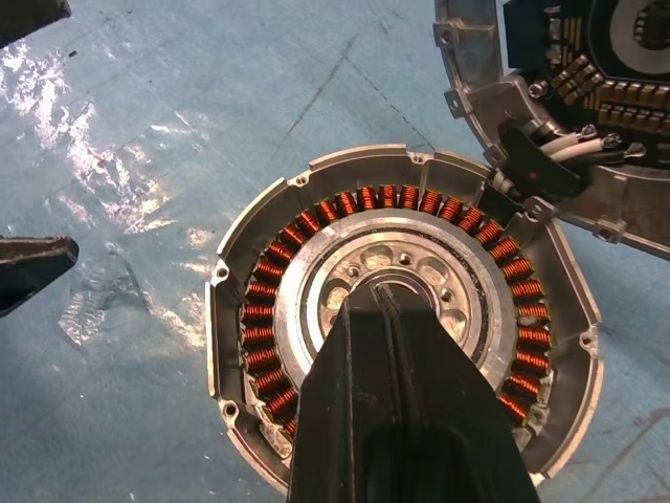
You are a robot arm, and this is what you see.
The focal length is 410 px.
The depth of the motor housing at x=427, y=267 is 4.5 in.
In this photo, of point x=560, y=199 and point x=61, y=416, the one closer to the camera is point x=560, y=199.
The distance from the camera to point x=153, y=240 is 6.1 in.
